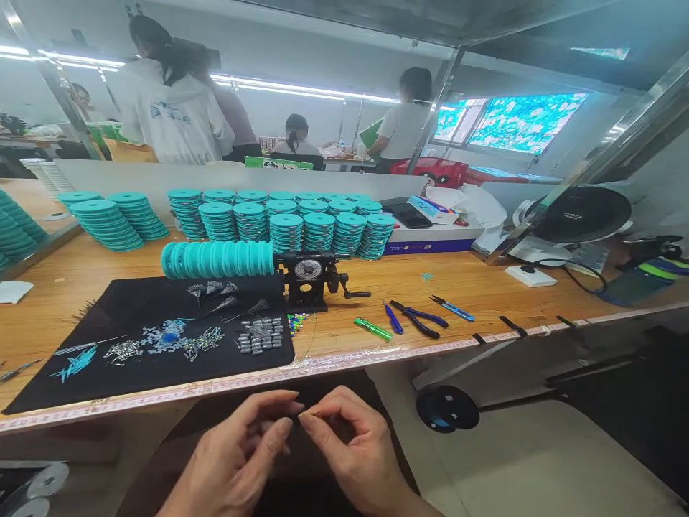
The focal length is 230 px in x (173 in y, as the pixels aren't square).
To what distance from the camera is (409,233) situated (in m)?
0.689

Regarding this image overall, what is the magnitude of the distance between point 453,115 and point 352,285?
3.552m

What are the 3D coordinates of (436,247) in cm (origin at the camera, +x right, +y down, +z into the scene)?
(30.0, -4.8, 77.4)

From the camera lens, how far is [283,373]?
355mm

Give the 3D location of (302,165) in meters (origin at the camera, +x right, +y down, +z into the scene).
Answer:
(-0.219, -0.634, 1.133)

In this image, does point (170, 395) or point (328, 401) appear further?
point (170, 395)

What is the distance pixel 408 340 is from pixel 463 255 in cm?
50.9

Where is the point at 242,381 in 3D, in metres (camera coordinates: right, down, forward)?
(-0.154, 0.246, 0.333)

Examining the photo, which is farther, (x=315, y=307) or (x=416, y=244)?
(x=416, y=244)

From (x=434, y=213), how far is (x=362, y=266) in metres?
0.302

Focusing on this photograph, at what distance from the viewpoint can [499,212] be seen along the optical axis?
0.872 meters

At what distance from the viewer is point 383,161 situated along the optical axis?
1968mm

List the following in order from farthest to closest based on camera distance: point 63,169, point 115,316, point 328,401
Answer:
point 63,169
point 115,316
point 328,401

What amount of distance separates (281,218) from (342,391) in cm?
45.2

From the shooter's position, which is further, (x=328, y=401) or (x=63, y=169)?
(x=63, y=169)

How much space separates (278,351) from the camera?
0.379 meters

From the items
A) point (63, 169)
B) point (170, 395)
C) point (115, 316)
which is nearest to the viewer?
point (170, 395)

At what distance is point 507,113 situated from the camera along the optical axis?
7.480ft

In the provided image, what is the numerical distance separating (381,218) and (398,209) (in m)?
0.643

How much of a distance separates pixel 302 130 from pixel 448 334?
6.529 feet

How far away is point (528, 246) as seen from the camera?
0.824 metres

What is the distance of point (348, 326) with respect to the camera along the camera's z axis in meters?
0.454

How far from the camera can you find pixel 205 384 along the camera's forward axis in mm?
319
